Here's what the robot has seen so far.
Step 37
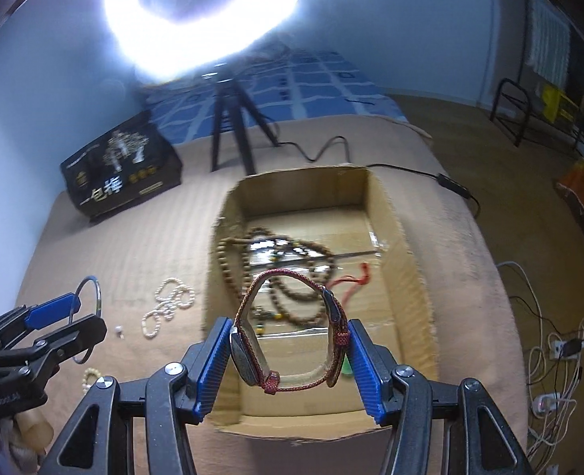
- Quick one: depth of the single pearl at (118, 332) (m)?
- 0.246 meters
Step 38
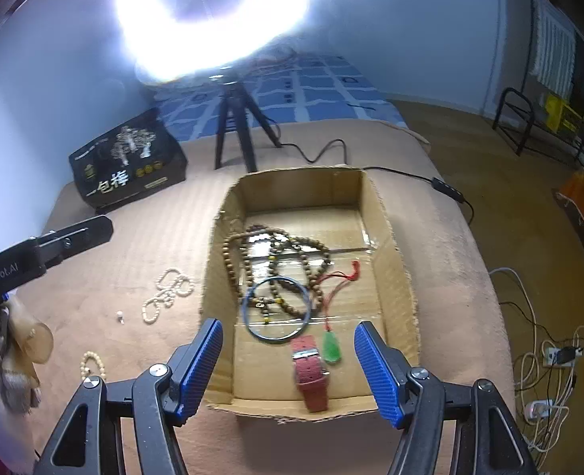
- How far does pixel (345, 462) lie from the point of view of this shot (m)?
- 0.150 meters
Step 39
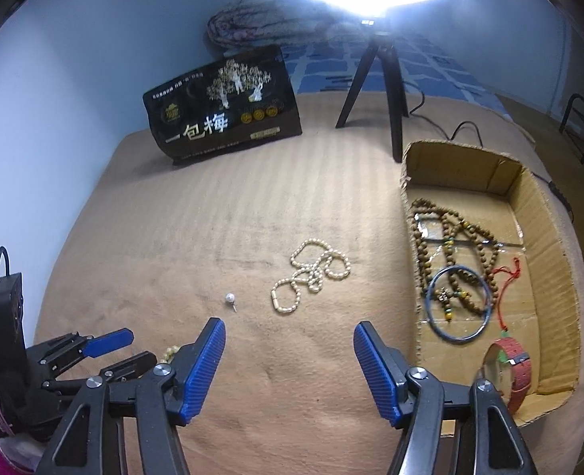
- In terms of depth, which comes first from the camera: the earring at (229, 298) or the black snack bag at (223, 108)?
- the earring
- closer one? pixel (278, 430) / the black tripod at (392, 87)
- pixel (278, 430)
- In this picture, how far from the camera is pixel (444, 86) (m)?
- 0.442 meters
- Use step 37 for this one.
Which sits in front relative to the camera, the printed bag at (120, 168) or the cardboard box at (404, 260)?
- the cardboard box
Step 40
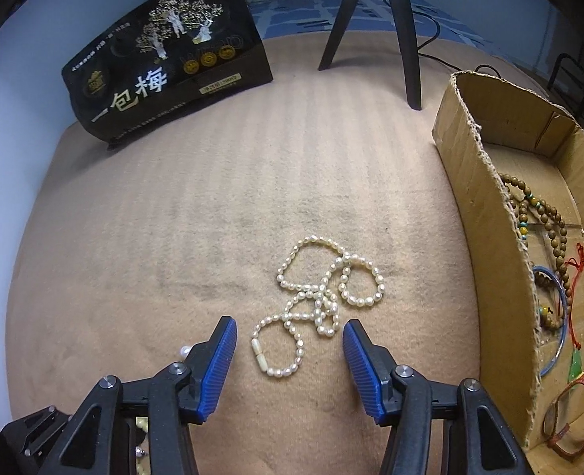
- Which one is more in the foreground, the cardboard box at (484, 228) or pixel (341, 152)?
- the cardboard box at (484, 228)
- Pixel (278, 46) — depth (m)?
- 0.286 meters
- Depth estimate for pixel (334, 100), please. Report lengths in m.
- 0.203 meters
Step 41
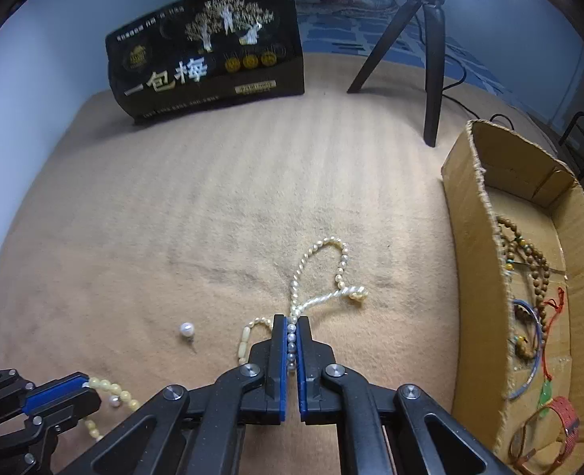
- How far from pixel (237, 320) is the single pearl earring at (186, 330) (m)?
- 0.033 meters
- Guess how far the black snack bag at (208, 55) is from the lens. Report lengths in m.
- 0.208 meters
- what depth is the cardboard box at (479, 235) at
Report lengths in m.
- 0.107 meters
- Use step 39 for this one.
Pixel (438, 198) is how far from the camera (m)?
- 0.246 meters
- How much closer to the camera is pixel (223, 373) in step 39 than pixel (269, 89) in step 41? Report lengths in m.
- 0.053 meters
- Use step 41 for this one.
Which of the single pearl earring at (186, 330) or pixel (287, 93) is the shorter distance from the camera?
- the single pearl earring at (186, 330)
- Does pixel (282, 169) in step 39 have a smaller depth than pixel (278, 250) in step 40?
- no
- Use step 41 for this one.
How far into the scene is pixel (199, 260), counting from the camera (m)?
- 0.163 meters
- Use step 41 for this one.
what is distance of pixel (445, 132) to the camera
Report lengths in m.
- 0.223 meters
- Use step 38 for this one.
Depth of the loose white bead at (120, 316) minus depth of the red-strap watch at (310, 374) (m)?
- 0.107 meters
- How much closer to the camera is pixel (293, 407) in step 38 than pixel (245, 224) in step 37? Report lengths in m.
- 0.136 meters
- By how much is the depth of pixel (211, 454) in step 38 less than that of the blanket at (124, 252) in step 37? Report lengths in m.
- 0.171 meters
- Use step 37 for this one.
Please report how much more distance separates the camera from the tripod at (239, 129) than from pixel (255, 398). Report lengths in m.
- 0.136 meters
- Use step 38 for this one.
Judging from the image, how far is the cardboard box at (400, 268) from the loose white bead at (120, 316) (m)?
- 0.345 meters
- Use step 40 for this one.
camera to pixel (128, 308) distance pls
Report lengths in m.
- 0.152 meters
